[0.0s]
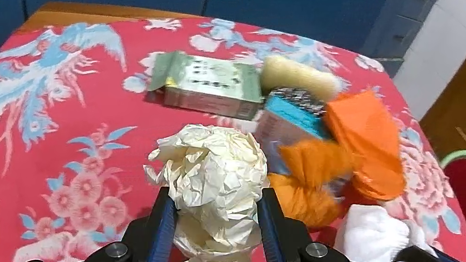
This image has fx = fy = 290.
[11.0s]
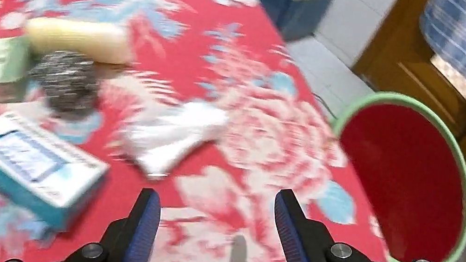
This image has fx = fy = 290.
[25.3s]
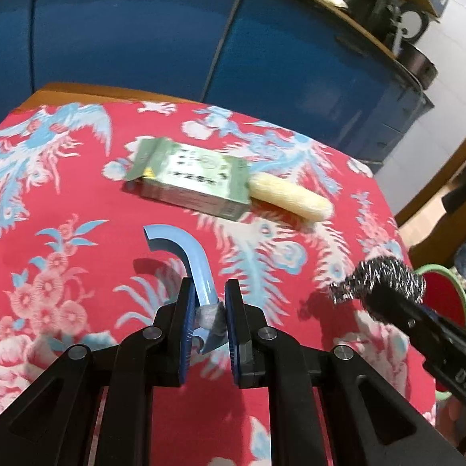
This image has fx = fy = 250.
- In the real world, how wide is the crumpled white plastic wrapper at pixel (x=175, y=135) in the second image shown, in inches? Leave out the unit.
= 2.6
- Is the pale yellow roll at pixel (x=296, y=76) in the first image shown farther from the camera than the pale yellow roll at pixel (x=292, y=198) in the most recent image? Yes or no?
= Yes
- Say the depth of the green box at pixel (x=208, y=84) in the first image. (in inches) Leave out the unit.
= 10.2
